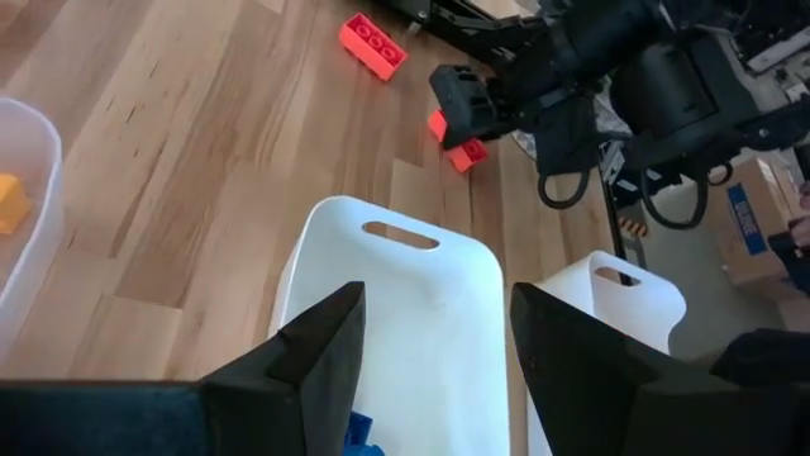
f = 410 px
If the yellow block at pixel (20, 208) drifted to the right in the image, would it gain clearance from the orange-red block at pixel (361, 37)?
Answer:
No.
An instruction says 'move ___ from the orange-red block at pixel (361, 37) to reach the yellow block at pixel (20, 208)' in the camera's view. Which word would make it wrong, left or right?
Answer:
Right.
